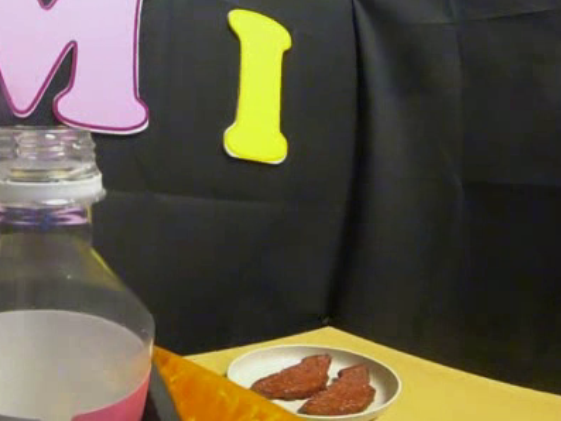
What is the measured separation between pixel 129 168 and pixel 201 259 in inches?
8.40

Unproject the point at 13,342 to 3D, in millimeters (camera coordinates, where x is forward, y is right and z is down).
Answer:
(87, -56, 36)

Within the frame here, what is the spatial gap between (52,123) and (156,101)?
16.7 centimetres

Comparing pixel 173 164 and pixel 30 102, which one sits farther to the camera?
pixel 173 164

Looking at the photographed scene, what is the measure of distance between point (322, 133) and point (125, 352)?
898mm

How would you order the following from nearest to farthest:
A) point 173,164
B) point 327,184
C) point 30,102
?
point 30,102 < point 173,164 < point 327,184

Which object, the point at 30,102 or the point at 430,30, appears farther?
the point at 430,30

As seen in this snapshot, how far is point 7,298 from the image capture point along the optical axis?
0.090 metres

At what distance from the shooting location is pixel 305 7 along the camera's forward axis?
0.920m

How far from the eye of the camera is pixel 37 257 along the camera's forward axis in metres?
0.097

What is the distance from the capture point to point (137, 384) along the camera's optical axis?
10.7 centimetres

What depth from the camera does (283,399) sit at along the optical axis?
0.467m

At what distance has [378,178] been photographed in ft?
3.584

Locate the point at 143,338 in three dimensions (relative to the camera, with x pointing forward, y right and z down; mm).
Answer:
(111, -32, 38)

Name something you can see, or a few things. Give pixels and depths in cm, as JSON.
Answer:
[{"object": "plate", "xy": [247, 369], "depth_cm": 51.0}, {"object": "uncapped bottle", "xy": [40, 370], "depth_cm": 8.8}]

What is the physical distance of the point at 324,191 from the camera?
985 millimetres

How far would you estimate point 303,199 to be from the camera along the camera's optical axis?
3.036 ft

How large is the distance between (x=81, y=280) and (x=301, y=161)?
2.706 ft
